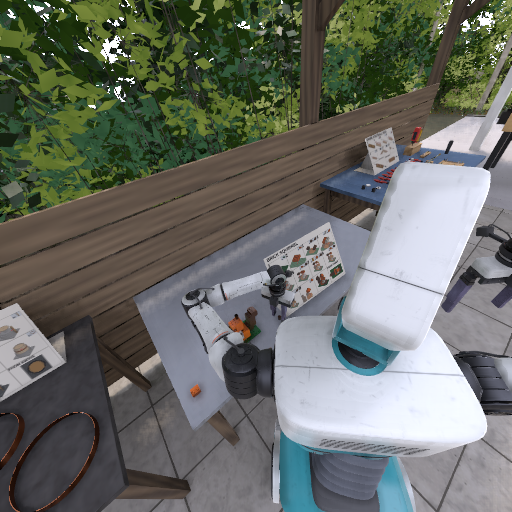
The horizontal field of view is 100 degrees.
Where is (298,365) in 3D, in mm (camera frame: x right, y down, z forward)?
(81, 209, 406)

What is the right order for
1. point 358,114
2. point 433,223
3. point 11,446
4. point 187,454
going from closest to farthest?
1. point 433,223
2. point 11,446
3. point 187,454
4. point 358,114

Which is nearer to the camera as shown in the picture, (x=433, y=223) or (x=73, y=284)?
(x=433, y=223)

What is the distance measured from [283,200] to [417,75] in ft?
27.778

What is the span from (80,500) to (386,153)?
259.7cm

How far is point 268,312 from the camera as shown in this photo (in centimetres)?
102.5

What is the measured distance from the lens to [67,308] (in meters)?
1.058

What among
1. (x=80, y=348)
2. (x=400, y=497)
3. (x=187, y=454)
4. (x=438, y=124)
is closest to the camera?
(x=400, y=497)

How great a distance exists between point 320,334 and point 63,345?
3.753 ft

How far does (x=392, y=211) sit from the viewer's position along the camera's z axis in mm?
201

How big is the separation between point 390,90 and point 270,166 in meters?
8.028

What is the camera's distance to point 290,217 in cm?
164.3

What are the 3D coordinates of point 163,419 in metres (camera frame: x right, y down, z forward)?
(-0.594, 1.049, 1.368)

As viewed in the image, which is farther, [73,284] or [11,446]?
[73,284]

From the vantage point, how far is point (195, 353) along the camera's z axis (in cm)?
90.9

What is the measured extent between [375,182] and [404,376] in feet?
5.552

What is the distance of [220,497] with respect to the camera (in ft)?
3.579

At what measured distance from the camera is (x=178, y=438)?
4.226ft

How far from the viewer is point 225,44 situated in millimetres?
4442

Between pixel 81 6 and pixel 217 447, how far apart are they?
12.383 ft

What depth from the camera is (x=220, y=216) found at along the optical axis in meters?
1.382

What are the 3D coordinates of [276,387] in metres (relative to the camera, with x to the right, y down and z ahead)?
(0.037, 0.237, 0.385)

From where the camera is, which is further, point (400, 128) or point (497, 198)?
point (497, 198)
